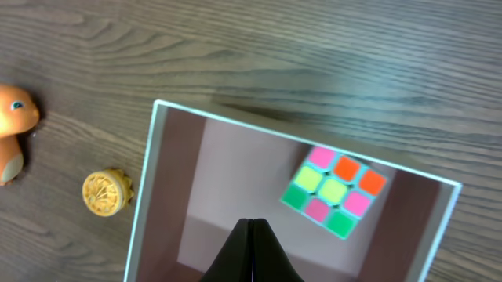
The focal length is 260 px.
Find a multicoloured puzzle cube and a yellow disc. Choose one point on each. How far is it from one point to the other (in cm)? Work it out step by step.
Multicoloured puzzle cube: pixel (335, 187), depth ~ 18.3 cm
Yellow disc: pixel (107, 192), depth ~ 28.0 cm
Offset across the image ~ 22.1 cm
Depth offset = 28.0 - 18.3 = 9.7 cm
Straight-line distance = sqrt(offset across the image**2 + depth offset**2) = sqrt(22.1**2 + 9.7**2) = 24.1 cm
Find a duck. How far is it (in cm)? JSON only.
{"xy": [20, 113], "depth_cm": 29.0}
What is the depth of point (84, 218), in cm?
32.5
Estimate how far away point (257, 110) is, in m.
0.251
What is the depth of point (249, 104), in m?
0.253
